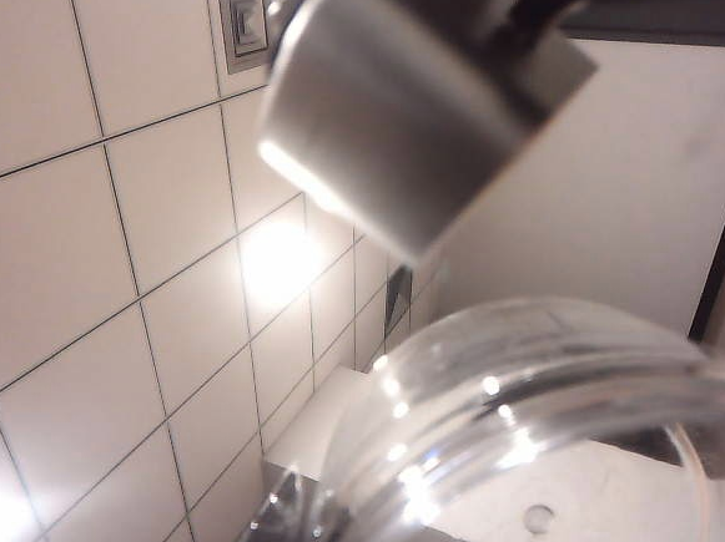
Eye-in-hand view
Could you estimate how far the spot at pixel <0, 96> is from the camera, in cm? 127.8 centimetres
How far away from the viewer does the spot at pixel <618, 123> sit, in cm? 407.1 centimetres
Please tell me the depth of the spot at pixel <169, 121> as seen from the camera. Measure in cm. 177.6 centimetres
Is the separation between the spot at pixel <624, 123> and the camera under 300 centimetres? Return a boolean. False
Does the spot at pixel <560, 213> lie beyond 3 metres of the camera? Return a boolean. True
